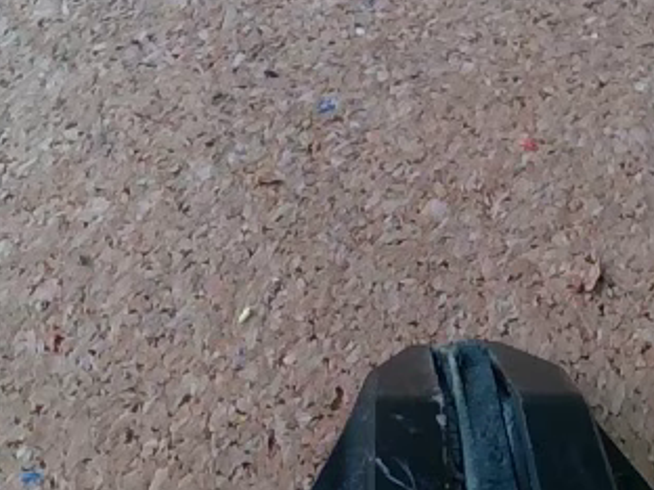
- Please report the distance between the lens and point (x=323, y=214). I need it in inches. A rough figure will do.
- ~5 inches.
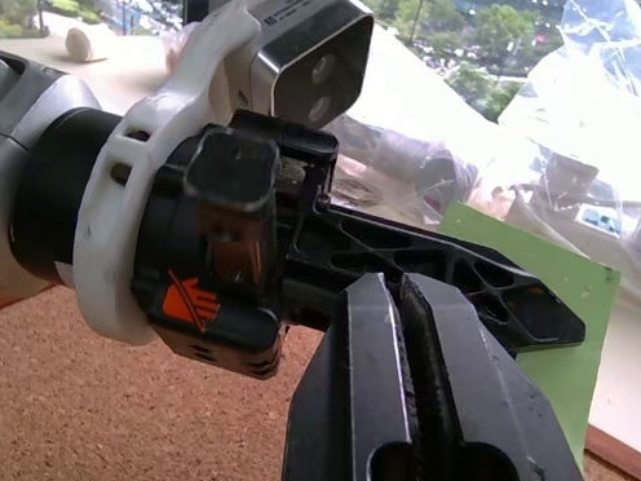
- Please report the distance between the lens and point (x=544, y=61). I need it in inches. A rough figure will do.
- ~15 inches.
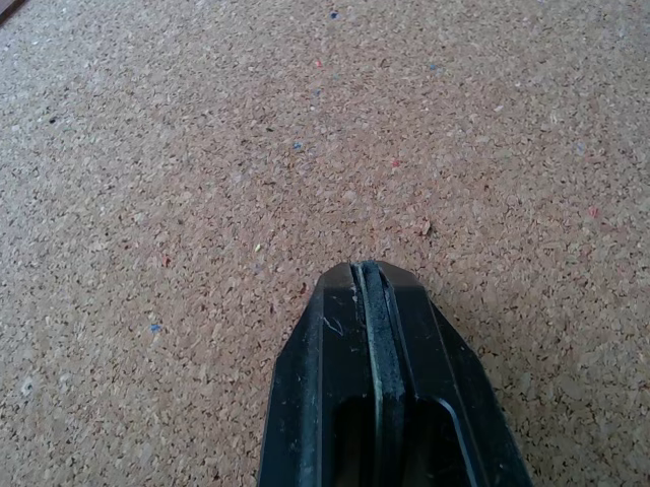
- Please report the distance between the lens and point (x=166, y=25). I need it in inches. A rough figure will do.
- ~6 inches.
